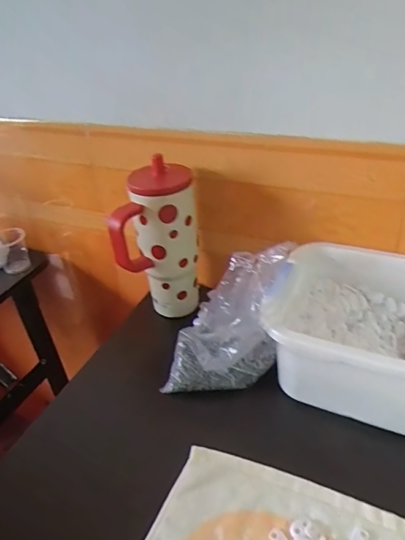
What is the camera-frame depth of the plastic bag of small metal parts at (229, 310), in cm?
50.9
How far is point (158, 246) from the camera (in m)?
0.539
